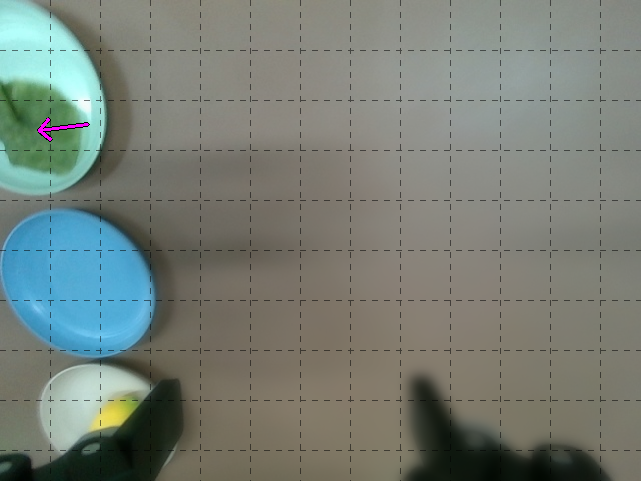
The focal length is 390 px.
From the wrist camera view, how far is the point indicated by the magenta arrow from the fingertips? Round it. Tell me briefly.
Roughly 45cm.
